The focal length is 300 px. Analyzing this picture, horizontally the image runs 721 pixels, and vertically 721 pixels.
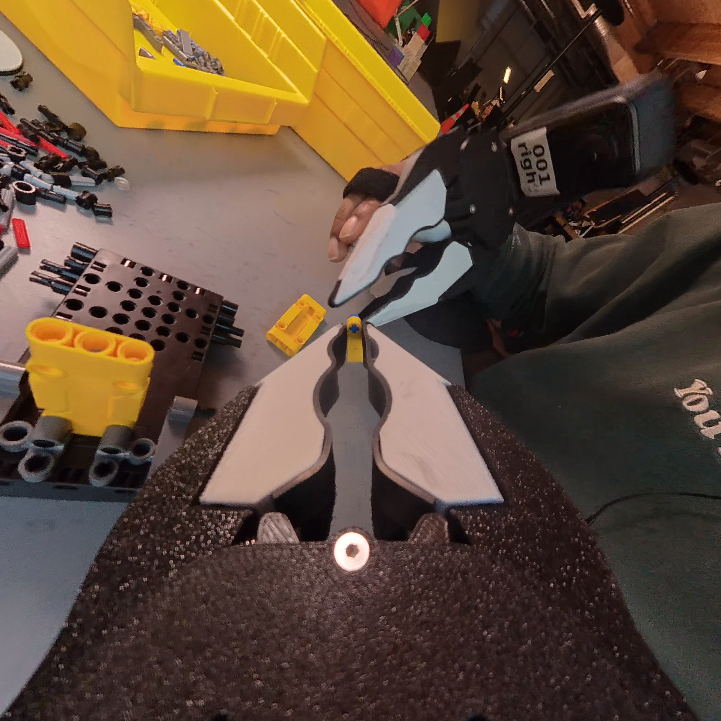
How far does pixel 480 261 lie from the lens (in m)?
0.22

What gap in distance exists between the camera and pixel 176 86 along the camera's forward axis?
0.20m

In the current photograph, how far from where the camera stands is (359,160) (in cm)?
39.1

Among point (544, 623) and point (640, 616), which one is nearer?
point (544, 623)

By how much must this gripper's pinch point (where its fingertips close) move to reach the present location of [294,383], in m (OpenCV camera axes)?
(-0.021, 0.022, -0.055)

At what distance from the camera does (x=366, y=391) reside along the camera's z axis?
0.782 feet

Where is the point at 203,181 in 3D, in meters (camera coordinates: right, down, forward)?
(-0.126, -0.144, 0.243)

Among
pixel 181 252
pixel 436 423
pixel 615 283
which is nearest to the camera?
pixel 436 423

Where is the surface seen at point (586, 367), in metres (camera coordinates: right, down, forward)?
(0.191, 0.006, 0.256)

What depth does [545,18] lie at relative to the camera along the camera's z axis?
417.5cm

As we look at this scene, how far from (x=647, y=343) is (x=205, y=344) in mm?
313

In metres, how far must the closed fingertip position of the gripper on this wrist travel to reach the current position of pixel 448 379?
0.20

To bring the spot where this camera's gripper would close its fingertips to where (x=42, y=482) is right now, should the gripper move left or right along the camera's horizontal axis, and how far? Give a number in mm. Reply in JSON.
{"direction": "left", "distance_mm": 100}

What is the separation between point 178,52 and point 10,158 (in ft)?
0.80

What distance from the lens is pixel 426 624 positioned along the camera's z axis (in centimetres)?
4.4

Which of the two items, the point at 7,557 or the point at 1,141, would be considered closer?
the point at 7,557

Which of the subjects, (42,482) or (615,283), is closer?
(42,482)

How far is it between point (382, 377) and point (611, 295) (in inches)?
13.79

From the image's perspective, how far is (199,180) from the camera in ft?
0.80

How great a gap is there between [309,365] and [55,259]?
5.94 inches

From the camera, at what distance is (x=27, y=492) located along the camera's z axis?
101 millimetres

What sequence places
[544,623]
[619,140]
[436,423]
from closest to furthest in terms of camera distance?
[544,623], [436,423], [619,140]

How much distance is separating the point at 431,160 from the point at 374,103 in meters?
0.24

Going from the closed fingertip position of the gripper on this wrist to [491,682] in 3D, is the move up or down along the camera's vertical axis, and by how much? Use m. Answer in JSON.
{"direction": "down", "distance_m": 0.056}

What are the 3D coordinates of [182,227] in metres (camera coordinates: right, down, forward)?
(-0.123, -0.092, 0.209)

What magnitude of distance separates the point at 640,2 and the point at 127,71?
7.07m

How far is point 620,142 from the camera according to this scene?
145 millimetres
